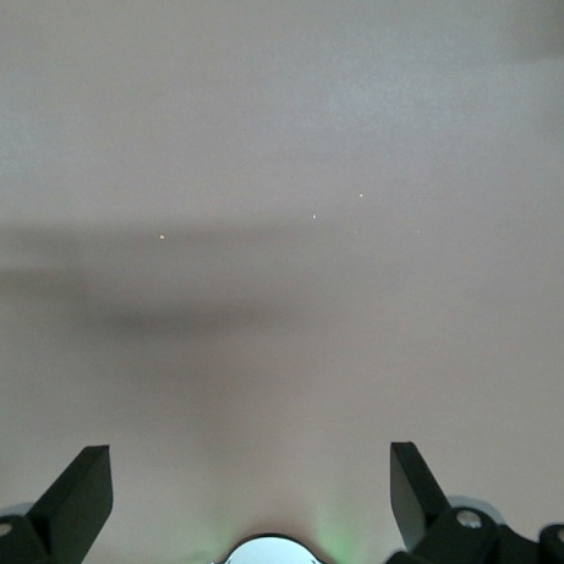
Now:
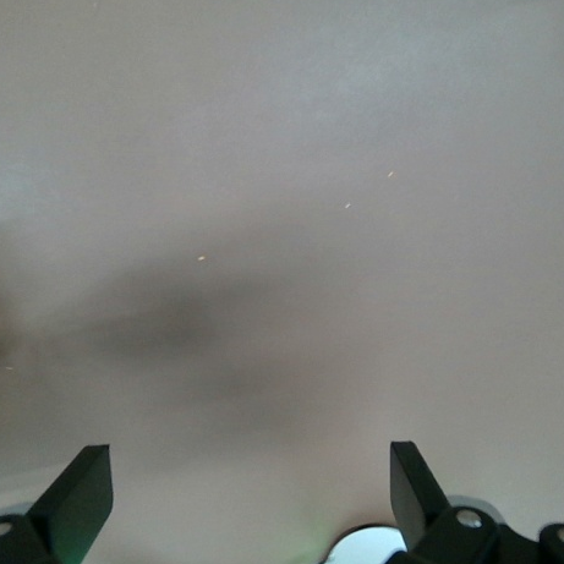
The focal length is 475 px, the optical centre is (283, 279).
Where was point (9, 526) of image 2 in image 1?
on the gripper
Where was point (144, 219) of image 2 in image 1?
[114, 186]
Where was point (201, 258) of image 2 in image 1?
[161, 237]
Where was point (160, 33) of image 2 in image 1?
[168, 9]
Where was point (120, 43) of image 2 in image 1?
[126, 9]
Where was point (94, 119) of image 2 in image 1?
[85, 77]
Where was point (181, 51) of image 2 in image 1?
[184, 32]
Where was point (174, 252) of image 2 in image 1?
[136, 225]
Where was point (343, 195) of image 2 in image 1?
[312, 205]
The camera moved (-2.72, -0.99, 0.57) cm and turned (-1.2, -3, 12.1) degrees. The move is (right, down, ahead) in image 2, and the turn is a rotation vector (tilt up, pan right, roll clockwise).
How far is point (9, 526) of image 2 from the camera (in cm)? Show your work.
In image 1: it moves with the camera, so can't triangulate
Depth by eye ≈ 10.5 cm
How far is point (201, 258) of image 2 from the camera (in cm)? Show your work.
In image 1: (161, 237)
Lens distortion: small
Corrected for the turn = (161, 237) rotated by (1.2, 3, -12.1) degrees = (180, 251)
Shift in x = 180 - 201 = -21 px
Pixels from centre = 180 - 283 = -103 px
Depth = (focal length * move right - pixels from centre * move ahead) / shift = (475 * (-2.72) - (-103) * 0.57) / (-21) = (-1292 - (-58.71)) / (-21) = -1233.29 / (-21) = 58.7 cm
